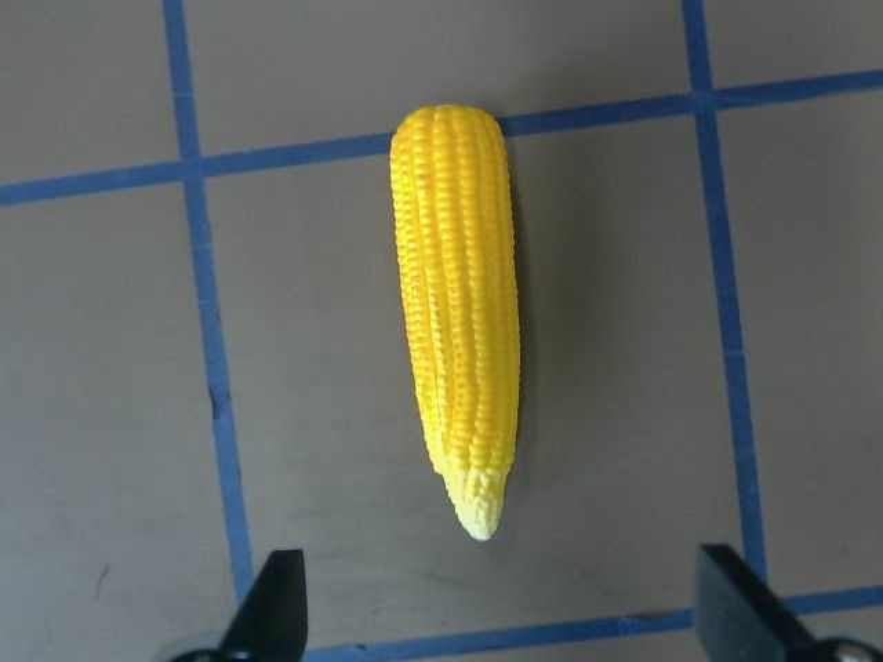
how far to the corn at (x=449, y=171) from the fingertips around 15.4 cm
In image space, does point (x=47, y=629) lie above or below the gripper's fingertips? below
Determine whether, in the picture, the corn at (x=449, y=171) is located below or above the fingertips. above
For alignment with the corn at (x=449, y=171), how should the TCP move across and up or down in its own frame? left by 1.1 cm; up by 11.1 cm
